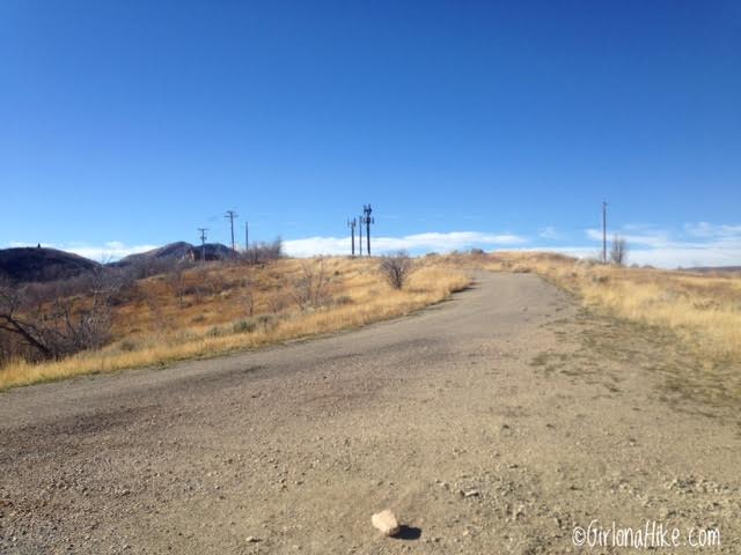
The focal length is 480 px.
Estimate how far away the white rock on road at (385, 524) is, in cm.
391.6
